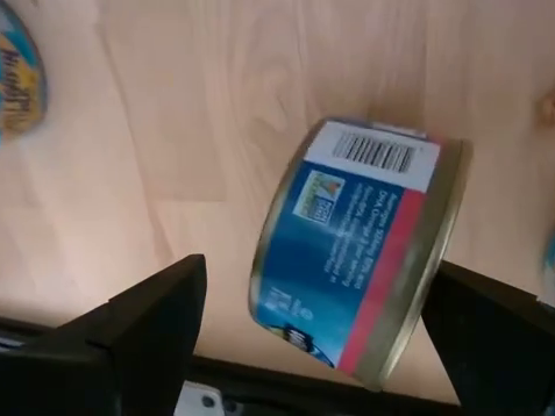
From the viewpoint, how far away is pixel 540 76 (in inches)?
5.10

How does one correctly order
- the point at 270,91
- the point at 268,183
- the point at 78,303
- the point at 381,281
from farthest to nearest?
the point at 78,303 → the point at 268,183 → the point at 270,91 → the point at 381,281

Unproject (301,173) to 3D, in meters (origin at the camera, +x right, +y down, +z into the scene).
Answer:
(0.007, -0.009, 0.101)

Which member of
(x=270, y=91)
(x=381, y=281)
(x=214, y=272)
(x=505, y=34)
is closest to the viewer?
(x=381, y=281)

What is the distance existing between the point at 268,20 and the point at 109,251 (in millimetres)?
178

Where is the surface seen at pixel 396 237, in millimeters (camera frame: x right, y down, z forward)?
(28, 7, 89)

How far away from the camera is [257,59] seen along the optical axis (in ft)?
0.524

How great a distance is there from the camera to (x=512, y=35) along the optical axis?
0.127m

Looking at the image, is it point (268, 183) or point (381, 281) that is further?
point (268, 183)

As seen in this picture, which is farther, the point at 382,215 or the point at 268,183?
the point at 268,183

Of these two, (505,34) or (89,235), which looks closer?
(505,34)

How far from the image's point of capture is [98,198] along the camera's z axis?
230mm

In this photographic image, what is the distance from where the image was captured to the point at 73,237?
254 millimetres

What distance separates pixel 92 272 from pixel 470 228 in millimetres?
240

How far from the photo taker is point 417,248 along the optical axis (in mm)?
88

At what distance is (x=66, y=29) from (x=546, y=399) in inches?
8.93

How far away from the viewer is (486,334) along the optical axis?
0.075 metres

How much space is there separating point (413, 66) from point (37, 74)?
18.7 centimetres

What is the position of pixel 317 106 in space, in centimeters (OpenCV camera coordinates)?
(1.7, -4.3, 16.0)

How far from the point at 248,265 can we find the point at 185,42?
4.64 inches

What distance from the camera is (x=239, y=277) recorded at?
21.8 cm

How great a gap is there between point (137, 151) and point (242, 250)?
78mm

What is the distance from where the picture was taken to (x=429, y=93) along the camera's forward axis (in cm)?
14.4
